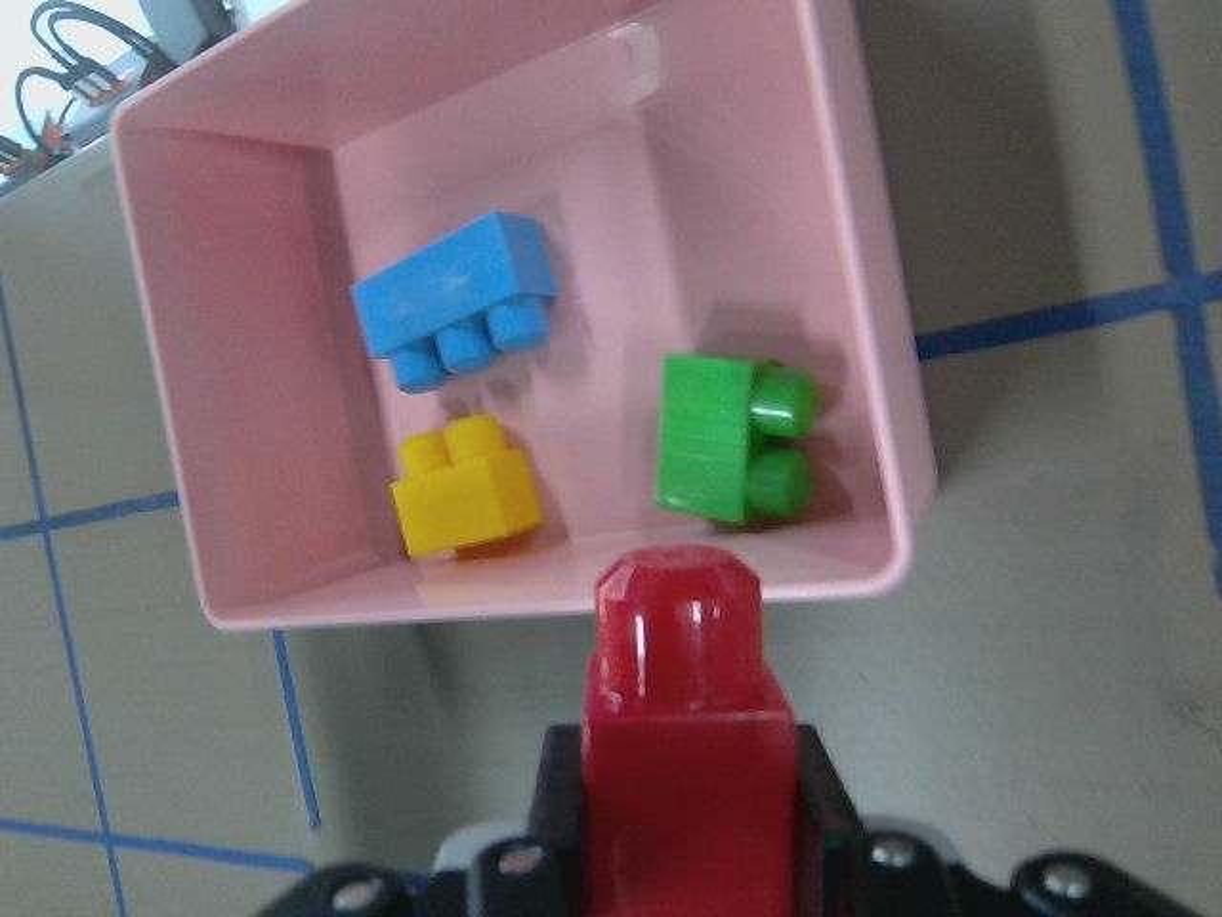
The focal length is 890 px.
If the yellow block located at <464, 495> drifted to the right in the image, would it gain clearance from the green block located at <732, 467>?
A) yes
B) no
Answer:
B
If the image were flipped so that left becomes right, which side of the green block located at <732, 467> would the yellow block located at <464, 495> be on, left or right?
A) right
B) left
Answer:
A
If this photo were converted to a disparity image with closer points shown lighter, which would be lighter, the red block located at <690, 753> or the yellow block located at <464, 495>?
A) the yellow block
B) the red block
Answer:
B
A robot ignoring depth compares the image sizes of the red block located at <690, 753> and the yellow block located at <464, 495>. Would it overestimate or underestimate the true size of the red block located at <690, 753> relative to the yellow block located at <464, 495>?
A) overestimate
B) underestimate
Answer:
A
